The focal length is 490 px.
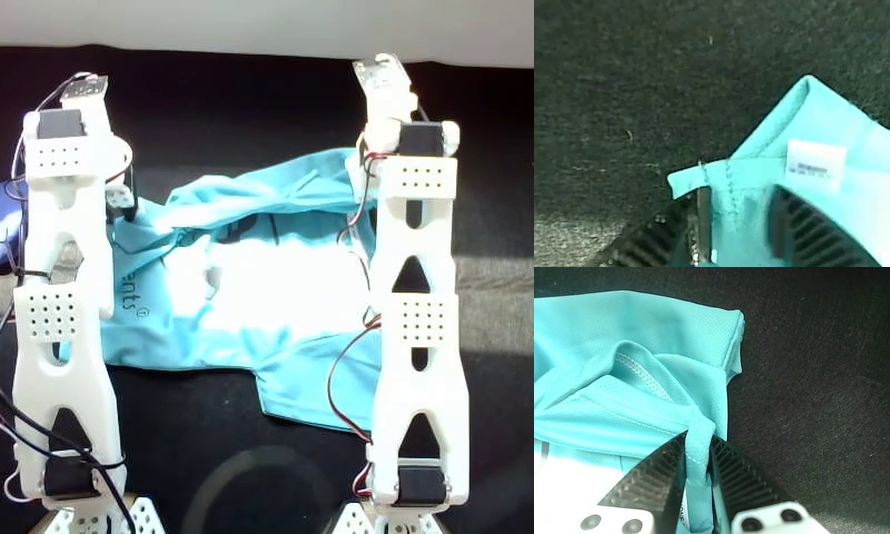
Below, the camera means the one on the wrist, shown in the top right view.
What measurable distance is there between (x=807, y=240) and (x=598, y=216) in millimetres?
59

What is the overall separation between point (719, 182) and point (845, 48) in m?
0.048

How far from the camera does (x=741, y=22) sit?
0.379ft

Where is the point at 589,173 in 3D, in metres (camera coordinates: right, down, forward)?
(-0.032, 0.010, 0.131)

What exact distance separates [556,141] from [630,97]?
0.022 meters

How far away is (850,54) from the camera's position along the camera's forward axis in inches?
4.66

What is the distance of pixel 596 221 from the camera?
136 mm

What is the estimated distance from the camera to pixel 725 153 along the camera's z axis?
13.0cm

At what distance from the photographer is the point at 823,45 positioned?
118 millimetres

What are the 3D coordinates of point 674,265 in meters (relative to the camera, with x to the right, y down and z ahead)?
(-0.008, 0.029, 0.108)

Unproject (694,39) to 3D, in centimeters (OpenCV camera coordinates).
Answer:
(-0.4, -2.3, 11.7)

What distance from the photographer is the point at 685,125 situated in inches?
4.99

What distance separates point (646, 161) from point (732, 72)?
3.3 cm

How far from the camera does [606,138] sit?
127 mm

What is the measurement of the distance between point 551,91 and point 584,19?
0.020 meters

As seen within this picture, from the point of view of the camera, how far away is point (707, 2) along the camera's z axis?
114 millimetres

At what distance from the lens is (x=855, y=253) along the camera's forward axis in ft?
0.340
